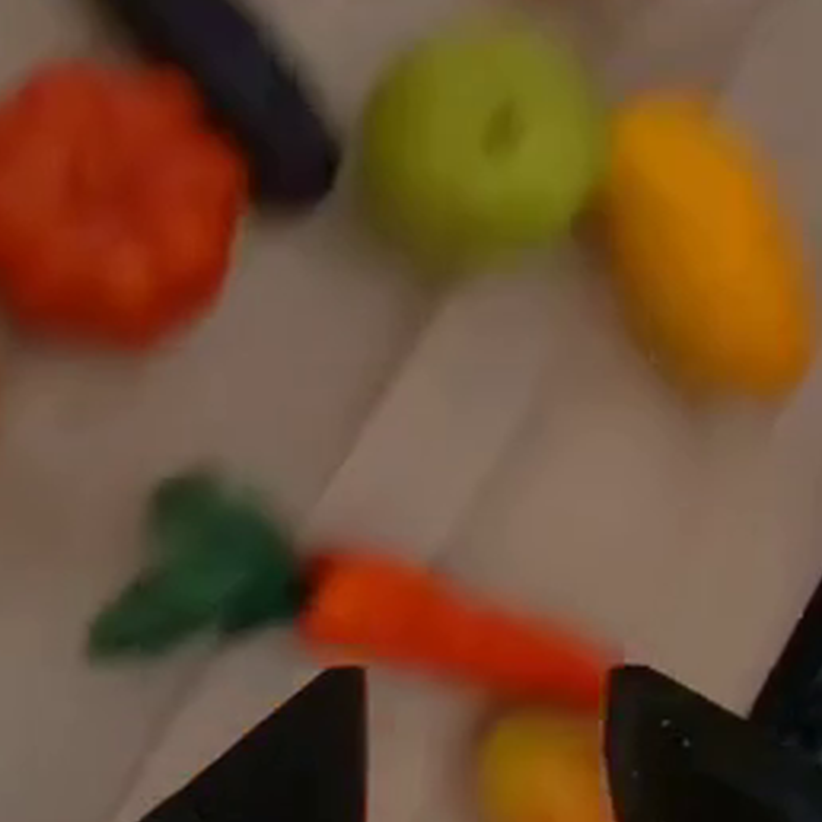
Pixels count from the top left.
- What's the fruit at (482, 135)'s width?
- 75 mm
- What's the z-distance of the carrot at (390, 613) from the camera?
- 324 mm
